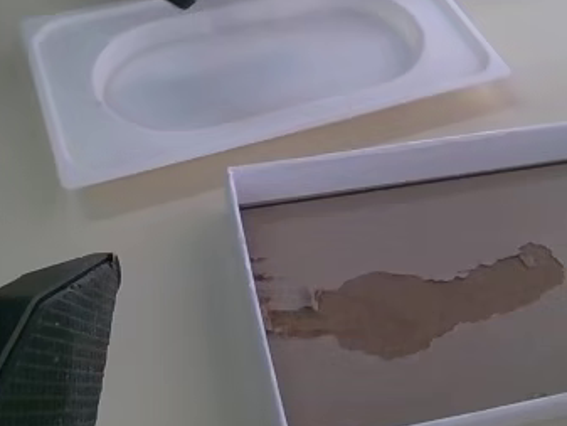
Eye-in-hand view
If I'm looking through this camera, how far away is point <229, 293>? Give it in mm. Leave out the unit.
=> 203
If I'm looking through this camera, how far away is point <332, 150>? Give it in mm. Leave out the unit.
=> 242
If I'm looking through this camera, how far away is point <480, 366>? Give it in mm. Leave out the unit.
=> 192
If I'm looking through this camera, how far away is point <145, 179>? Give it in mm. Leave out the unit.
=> 229
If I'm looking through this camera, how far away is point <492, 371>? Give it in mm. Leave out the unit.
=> 191
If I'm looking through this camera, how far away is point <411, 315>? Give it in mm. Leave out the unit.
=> 202
